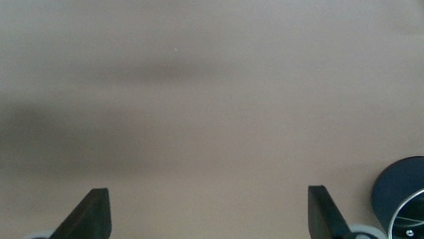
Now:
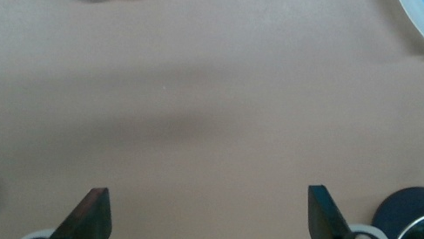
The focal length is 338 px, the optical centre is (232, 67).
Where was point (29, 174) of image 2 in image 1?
[35, 130]
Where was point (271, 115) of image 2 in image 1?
[284, 82]
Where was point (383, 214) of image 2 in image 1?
[384, 182]
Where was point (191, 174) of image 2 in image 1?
[200, 135]
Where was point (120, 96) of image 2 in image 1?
[129, 56]
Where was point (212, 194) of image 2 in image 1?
[220, 155]
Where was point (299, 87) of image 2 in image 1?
[317, 55]
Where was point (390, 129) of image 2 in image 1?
[403, 101]
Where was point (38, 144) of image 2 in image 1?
[43, 100]
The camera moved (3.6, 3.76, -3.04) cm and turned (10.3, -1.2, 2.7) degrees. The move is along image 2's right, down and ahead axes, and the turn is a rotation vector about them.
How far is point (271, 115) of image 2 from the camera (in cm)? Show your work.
In image 1: (284, 82)
Lens distortion: small
With the camera's turn undone = (284, 82) rotated by (-10.3, 1.2, -2.7) degrees = (295, 141)
Parallax in y = 141 - 115 = 26 px
Pixels from centre = 141 - 67 = 74 px
Depth = (focal length · move down - pixels from centre · move ahead) / parallax = (338 · 3.76 - 74 · (-3.04)) / 26 = (1270.88 - (-224.96)) / 26 = 1495.84 / 26 = 57.5 cm
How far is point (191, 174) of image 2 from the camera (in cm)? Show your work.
In image 1: (200, 135)
Lens distortion: small
With the camera's turn undone = (200, 135) rotated by (-10.3, 1.2, -2.7) degrees = (210, 203)
Parallax in y = 203 - 174 = 29 px
Pixels from centre = 203 - 67 = 136 px
Depth = (focal length · move down - pixels from centre · move ahead) / parallax = (338 · 3.76 - 136 · (-3.04)) / 29 = (1270.88 - (-413.44)) / 29 = 1684.32 / 29 = 58.1 cm
